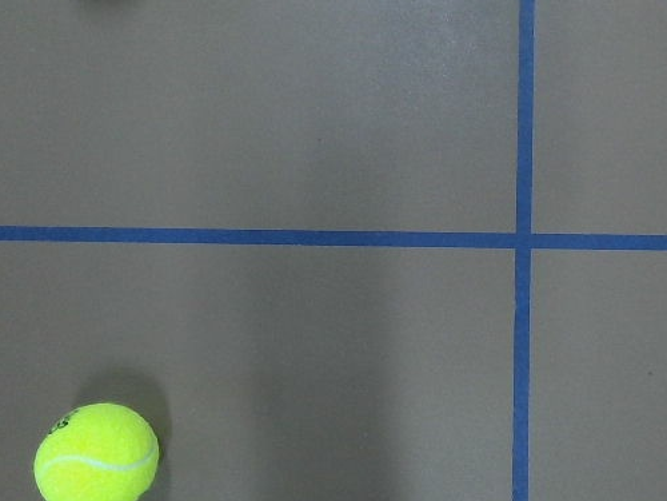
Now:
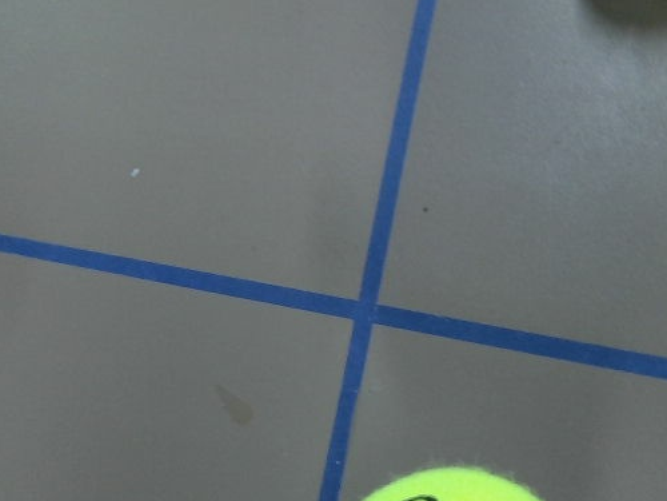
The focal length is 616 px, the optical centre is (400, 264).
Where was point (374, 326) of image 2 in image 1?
out of view
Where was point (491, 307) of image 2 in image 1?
[32, 215]
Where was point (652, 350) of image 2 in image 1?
[141, 225]
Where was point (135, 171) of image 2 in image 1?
out of view
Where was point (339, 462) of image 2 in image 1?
out of view
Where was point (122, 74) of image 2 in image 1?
out of view
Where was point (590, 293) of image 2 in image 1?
[97, 193]
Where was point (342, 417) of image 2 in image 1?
out of view
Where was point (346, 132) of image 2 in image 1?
out of view
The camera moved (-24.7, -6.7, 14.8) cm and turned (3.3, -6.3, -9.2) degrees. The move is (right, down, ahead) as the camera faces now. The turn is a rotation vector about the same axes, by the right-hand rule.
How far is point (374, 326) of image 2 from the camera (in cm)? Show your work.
Same point in image 1: out of view, so can't triangulate
Depth by eye: about 31.6 cm
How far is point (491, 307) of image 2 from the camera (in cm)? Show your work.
Same point in image 1: (32, 215)
Lens distortion: small
With the camera's turn undone = (32, 215) rotated by (-3.3, 6.3, 9.2) degrees = (129, 203)
Parallax in x = 129 - 491 = -362 px
Pixels from centre = 129 - 400 = -271 px
Depth = (focal length * move right - pixels from centre * move ahead) / parallax = (616 * (-24.7) - (-271) * 14.8) / (-362) = (-15215.2 - (-4010.8)) / (-362) = -11204.4 / (-362) = 31.0 cm
